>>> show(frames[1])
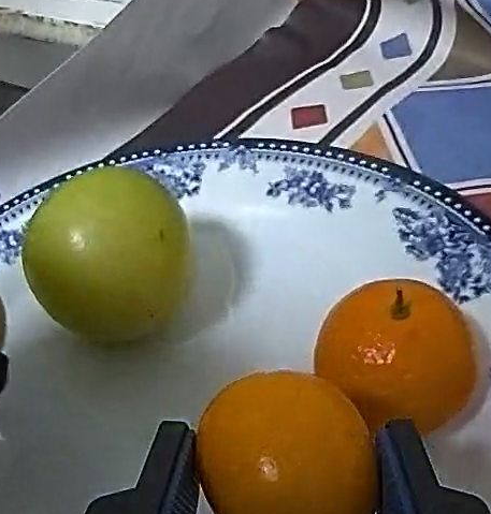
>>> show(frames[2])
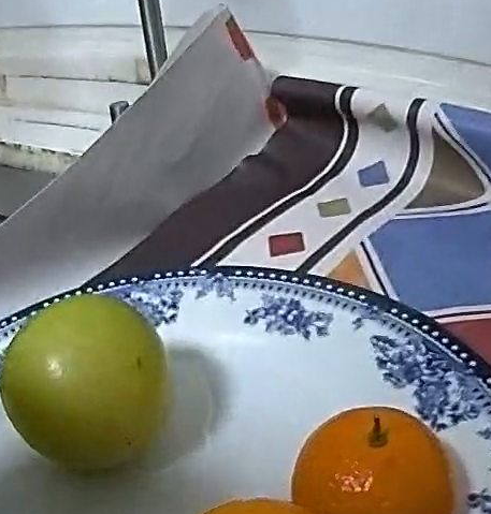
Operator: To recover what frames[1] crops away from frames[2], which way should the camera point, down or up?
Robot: up
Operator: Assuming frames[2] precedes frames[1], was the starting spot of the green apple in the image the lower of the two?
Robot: yes
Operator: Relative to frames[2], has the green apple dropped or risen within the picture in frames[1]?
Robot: risen
